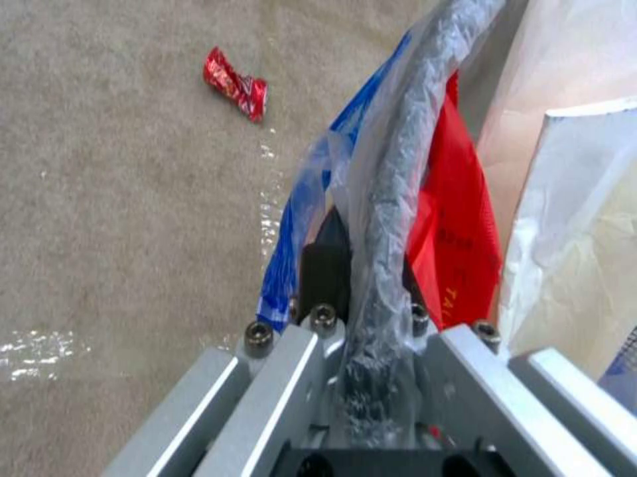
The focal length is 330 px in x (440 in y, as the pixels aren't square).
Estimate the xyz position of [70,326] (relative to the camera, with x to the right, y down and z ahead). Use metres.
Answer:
(-0.306, 0.082, 0.396)

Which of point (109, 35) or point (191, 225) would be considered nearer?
point (191, 225)

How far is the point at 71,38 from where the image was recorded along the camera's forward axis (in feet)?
1.719

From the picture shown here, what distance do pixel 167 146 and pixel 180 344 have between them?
24.3 centimetres

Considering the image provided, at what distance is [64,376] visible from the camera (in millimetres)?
378

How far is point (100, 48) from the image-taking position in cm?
53.8

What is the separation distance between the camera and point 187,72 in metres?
0.588

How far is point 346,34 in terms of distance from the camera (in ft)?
2.634

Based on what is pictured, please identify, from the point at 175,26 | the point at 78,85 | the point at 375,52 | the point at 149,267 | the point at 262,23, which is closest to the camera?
the point at 149,267

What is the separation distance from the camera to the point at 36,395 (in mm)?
364

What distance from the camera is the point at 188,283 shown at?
1.525 ft

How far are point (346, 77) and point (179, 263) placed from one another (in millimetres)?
491

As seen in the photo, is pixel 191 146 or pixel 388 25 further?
pixel 388 25

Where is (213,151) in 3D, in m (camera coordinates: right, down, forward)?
(-0.179, -0.110, 0.553)

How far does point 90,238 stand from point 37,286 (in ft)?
0.231

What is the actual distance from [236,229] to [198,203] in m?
0.067

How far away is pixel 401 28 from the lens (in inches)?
35.98

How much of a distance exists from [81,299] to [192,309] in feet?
0.438

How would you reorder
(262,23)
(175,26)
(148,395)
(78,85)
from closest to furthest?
(148,395) < (78,85) < (175,26) < (262,23)

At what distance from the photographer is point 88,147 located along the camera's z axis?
476 millimetres

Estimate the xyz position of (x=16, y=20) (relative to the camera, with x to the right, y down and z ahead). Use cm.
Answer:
(-46.6, -25.1, 50.0)

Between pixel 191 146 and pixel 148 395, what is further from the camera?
pixel 191 146

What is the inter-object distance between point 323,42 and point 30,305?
2.152 ft
